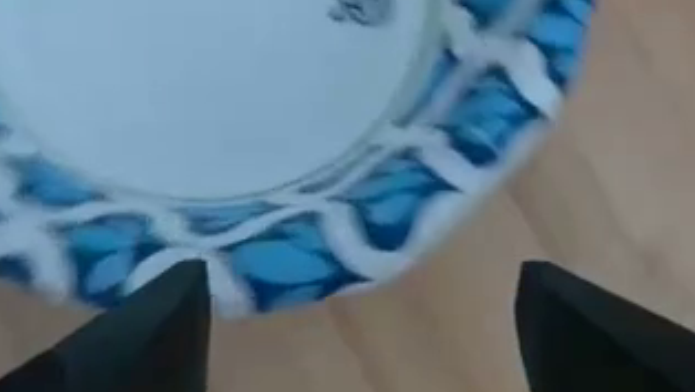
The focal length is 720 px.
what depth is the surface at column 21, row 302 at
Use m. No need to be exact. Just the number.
0.18
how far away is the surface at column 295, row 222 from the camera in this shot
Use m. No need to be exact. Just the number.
0.15
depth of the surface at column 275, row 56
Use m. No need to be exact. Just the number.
0.19
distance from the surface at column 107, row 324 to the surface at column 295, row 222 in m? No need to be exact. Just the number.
0.07
